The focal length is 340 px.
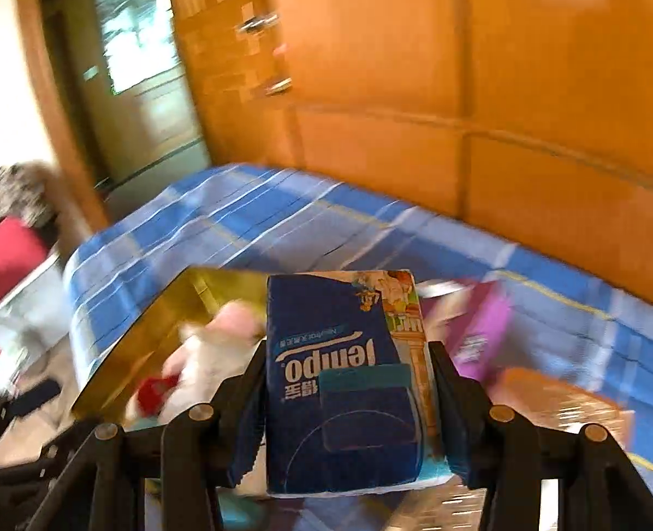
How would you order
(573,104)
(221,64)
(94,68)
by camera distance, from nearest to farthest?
(573,104) < (221,64) < (94,68)

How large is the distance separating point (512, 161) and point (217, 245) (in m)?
0.487

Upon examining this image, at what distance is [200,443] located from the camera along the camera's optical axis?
0.066 metres

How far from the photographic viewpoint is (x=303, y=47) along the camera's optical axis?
52.5 centimetres

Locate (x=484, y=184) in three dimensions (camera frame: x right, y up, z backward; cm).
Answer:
(22.6, 11.7, -43.6)

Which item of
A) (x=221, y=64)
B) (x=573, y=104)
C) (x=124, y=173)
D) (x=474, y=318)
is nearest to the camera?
(x=474, y=318)

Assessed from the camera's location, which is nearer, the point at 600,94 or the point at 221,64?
the point at 600,94

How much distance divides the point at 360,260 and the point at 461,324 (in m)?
0.284

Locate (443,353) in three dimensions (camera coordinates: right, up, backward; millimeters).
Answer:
(37, -28, -99)

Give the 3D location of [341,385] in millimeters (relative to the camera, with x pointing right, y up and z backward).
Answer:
(4, -33, -88)

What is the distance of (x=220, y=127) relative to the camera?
1.683 meters

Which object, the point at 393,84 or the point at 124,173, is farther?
the point at 124,173

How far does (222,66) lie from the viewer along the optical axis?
1347 mm

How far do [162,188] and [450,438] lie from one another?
10.862ft

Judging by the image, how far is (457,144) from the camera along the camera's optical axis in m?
0.433

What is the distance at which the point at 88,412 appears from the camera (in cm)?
30.1

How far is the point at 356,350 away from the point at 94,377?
1.244 feet

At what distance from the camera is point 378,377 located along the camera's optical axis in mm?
89

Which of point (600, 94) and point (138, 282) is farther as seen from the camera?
point (138, 282)

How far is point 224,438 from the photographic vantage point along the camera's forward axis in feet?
0.231

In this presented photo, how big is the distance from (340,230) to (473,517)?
443 millimetres

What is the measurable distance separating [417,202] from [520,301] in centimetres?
26.5

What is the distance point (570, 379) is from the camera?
0.258 metres
